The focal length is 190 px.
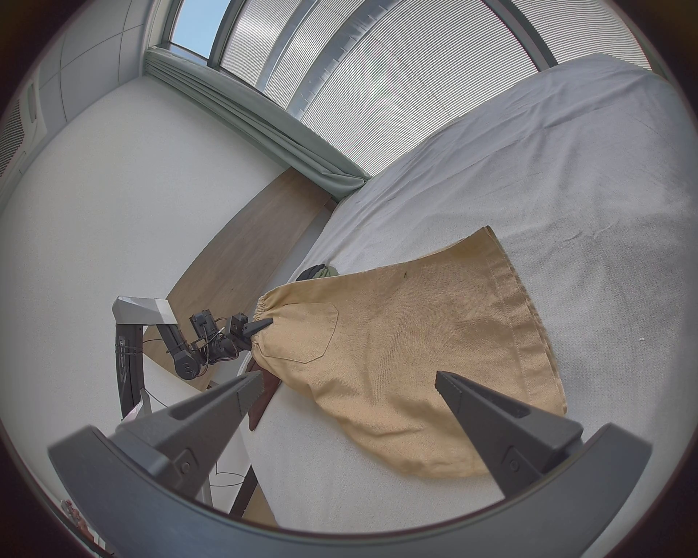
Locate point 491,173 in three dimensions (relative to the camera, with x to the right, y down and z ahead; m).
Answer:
(0.275, -0.204, 0.276)

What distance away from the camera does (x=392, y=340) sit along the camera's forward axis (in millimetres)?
246

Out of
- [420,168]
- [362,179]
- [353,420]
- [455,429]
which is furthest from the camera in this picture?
[362,179]

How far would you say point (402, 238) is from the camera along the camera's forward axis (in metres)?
0.39

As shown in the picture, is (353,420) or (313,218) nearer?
(353,420)

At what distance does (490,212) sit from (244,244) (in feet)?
3.54

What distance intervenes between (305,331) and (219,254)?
0.85 m

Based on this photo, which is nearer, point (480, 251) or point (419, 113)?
point (480, 251)

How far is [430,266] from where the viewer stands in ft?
0.84

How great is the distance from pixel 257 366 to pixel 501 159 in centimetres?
78.6

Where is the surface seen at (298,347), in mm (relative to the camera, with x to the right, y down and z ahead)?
(-84, 114, 301)

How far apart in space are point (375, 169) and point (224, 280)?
116.3 cm

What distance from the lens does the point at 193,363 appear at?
0.30 meters

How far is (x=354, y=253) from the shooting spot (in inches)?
21.72

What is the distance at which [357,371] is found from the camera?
0.25 metres

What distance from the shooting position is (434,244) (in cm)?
30.1

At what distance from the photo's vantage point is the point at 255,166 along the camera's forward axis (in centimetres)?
111.8

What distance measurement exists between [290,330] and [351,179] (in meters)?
1.14

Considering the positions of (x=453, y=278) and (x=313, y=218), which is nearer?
(x=453, y=278)

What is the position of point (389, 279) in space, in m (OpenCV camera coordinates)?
(0.065, -0.001, 0.293)

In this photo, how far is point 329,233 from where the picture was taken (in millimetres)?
944

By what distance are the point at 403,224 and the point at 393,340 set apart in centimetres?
28.7

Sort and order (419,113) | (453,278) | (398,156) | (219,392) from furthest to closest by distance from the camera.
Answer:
(398,156), (419,113), (453,278), (219,392)
